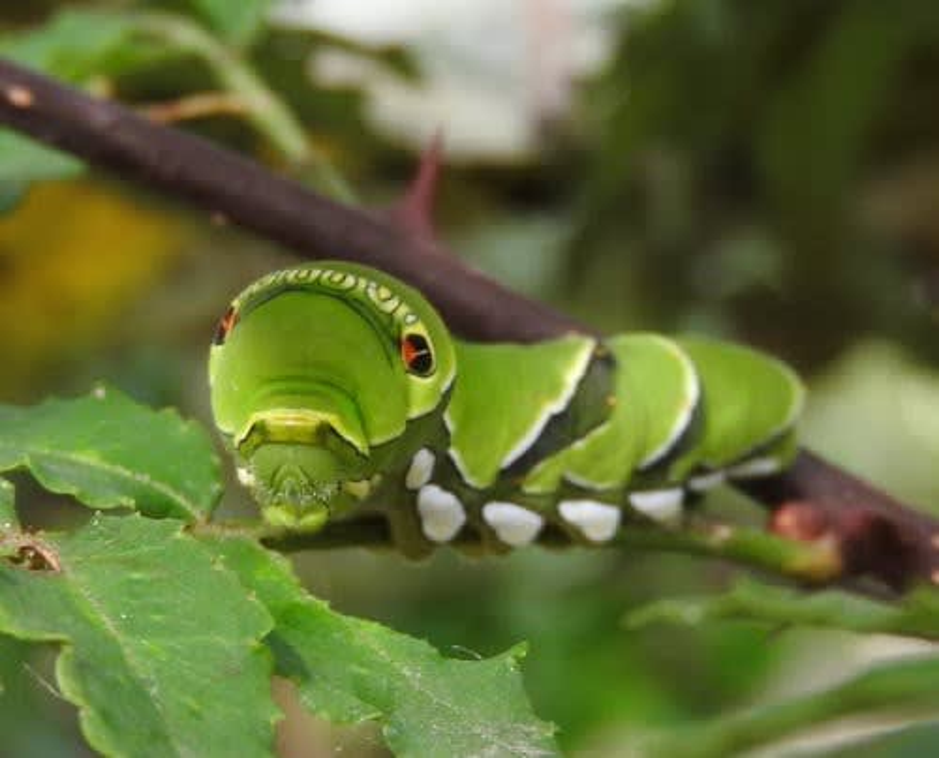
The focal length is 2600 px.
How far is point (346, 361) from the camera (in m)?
0.126
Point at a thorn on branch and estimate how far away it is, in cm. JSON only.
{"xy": [421, 194], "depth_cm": 15.7}
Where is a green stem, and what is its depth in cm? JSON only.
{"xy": [633, 537], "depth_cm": 15.2}
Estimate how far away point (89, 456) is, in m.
0.131
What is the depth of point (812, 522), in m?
0.153
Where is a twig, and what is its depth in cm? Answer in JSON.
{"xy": [196, 107], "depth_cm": 17.0}
